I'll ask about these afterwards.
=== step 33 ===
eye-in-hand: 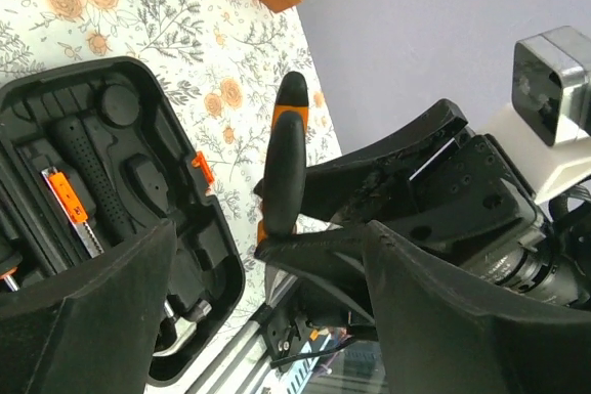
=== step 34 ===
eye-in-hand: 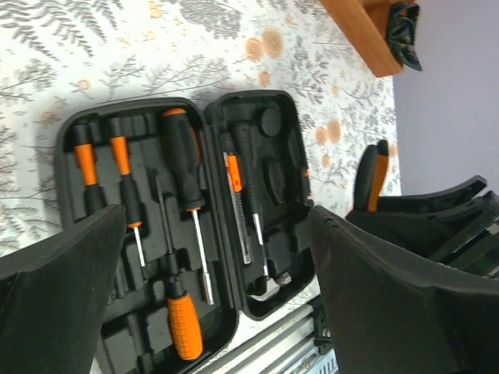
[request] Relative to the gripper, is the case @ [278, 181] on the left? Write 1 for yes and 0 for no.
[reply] 0
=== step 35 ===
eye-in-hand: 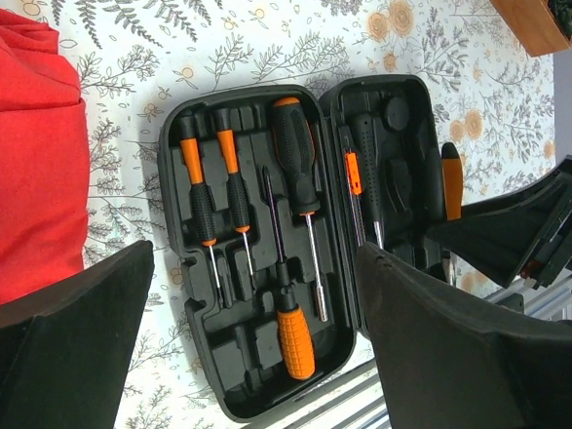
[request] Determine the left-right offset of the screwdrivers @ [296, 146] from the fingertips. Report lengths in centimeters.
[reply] right by 3.1
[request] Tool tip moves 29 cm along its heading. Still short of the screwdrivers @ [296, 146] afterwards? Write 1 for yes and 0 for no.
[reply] 0
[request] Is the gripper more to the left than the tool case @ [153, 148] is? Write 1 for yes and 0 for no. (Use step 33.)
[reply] 0
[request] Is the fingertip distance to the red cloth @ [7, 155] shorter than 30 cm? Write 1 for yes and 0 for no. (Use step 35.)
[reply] 1
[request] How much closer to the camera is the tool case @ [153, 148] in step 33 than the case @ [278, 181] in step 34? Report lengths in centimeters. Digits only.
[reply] 6.2
